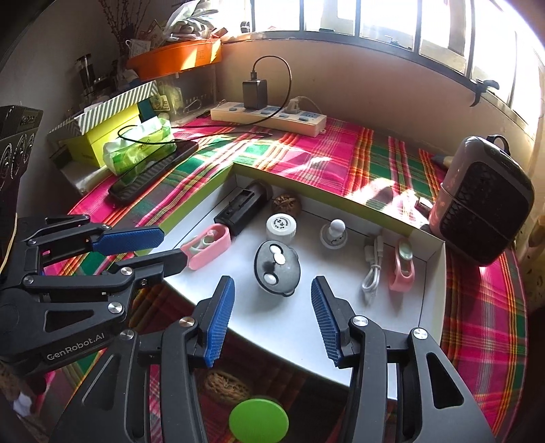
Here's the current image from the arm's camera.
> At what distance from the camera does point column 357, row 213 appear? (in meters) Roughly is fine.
0.19 m
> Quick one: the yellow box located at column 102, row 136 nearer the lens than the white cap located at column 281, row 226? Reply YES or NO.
NO
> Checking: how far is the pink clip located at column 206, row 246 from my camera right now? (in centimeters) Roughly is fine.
18 cm
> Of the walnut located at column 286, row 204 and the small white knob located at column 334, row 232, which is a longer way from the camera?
the walnut
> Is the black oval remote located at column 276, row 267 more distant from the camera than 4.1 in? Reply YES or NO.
YES
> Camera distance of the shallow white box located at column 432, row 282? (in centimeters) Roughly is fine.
14 cm
